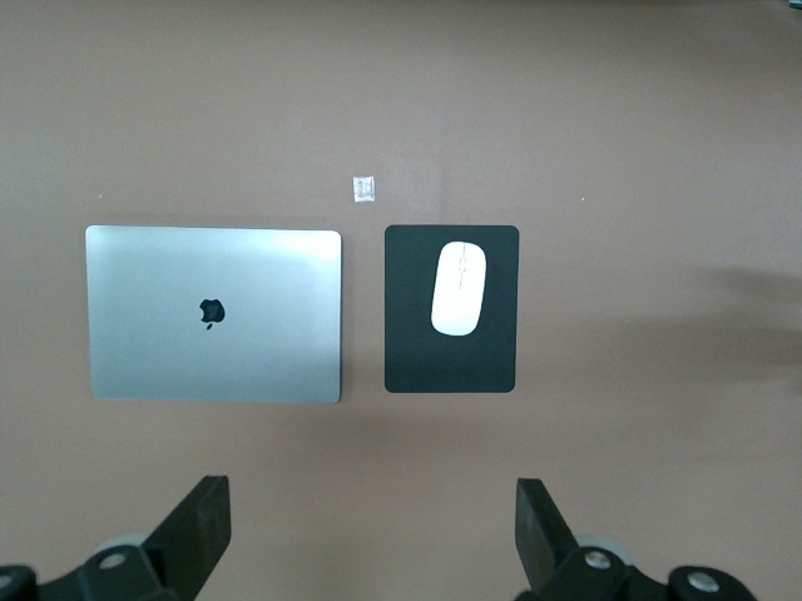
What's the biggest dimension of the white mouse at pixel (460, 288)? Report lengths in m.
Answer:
Roughly 0.113 metres.
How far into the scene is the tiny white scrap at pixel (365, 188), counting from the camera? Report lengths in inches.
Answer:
Estimated at 22.8 inches.
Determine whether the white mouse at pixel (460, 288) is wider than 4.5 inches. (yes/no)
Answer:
no
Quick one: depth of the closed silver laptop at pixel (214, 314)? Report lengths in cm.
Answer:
About 58.2 centimetres.
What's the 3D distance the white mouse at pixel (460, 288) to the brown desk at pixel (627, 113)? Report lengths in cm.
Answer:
approx 28.9 centimetres
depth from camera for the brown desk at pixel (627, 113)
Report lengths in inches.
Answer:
22.7 inches or so.
